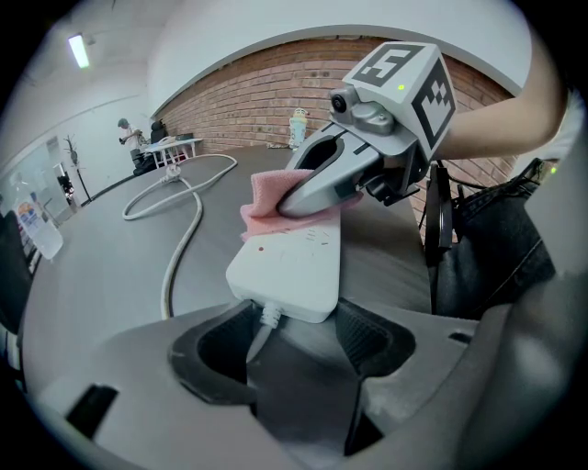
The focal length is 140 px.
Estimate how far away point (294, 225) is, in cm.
14.1
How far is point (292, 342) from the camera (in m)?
0.09
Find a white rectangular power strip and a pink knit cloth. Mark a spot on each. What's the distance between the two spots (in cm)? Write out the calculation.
White rectangular power strip: at (288, 270), depth ≈ 10.2 cm
Pink knit cloth: at (260, 216), depth ≈ 13.4 cm
Gap in the image plane ≈ 5.3 cm
Depth gap = 13.4 − 10.2 = 3.2 cm
Straight-line distance = √(gap in the image plane² + depth gap²) = √(5.3² + 3.2²) = 6.2 cm
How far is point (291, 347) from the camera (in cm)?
8.5
